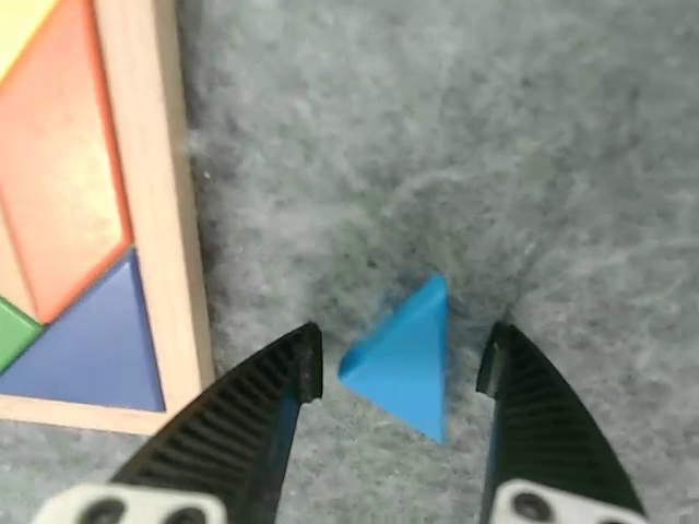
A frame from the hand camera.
1. Check whether the distance from the camera to the surface at 627,419 is below 0.05 meters.
no
2. Tell me how far into the scene the small blue triangle near 406,354 sits, measured from the camera. In meters, please. Leave out the unit.
0.115
3. Okay, the surface at 22,285 versus the surface at 519,476: which one's closer to the camera?
surface at 519,476
4. At what distance from the camera does the surface at 158,374 appear, in meters? Leave out the unit.
0.123
5. How far off is the small blue triangle near 406,354 from the surface at 519,476, in meters? Leave out the unit.
0.040
